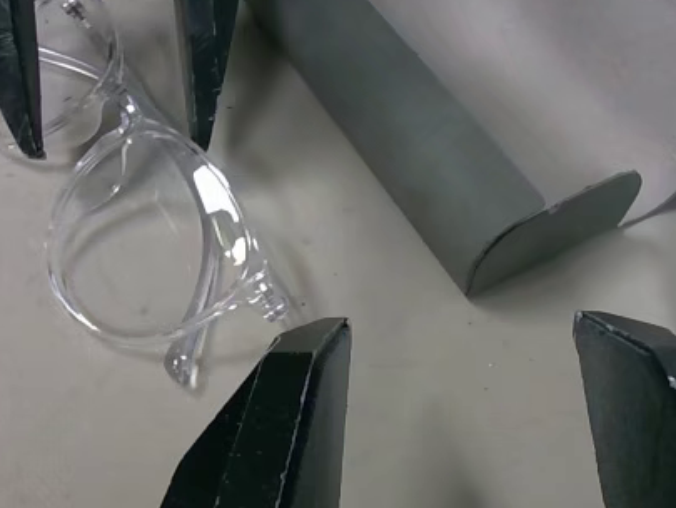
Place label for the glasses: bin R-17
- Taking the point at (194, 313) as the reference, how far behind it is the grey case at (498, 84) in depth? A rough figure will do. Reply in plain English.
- 59 mm behind.
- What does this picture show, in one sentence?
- It's a close view of transparent glasses and a grey folded-looking object on a light surface, with dark gripper fingers around the edges.
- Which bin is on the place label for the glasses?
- The glasses go in bin R-17.
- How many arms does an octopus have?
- Eight
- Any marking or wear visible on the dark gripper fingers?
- Light scuffs and worn edges
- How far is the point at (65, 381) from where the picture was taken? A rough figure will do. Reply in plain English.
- I'd estimate 147 mm.
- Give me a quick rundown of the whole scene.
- A pair of clear-framed glasses lies on a pale grey surface at the left, with a grey angular object with a rounded end flap at the upper right. Dark gripper fingers come in from the top left and the bottom of the frame.
